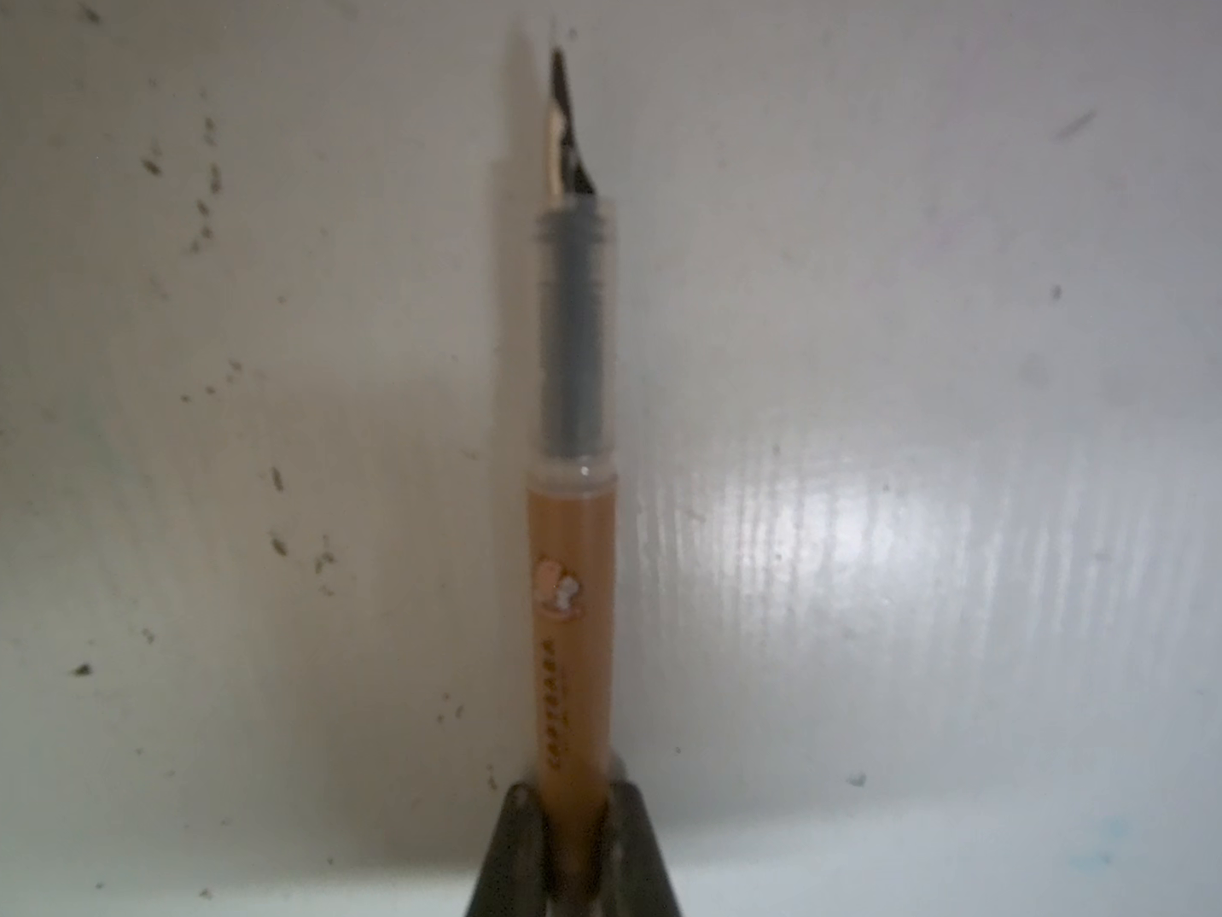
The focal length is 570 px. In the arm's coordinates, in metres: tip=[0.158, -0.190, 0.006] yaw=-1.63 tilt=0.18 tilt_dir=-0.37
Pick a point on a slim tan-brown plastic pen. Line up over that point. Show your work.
Slim tan-brown plastic pen: at (569, 621)
Spot straight below the gripper: (569, 823)
Gap right in the picture ≈ 0.000 m
Gap up in the picture ≈ 0.038 m
Picture right, in the arm's axes = (cos(yaw), sin(yaw)) = (cos(-1.63), sin(-1.63)) = (-0.059, -0.998)
Picture up, in the arm's axes = (-sin(yaw), cos(yaw)) = (0.998, -0.059)
Move = gap right × picture right + gap up × picture up = 0.000 × (-0.059, -0.998) + 0.038 × (0.998, -0.059) = (0.038, -0.002) m
Target = tip + move = (0.158, -0.190) + (0.038, -0.002) = (0.196, -0.192) m
Length of the move = √(0.038² + (-0.002)²) = 0.038 m
Lined up to begin with (within 0.02 m)? 0.038 ≥ 0.02, so no
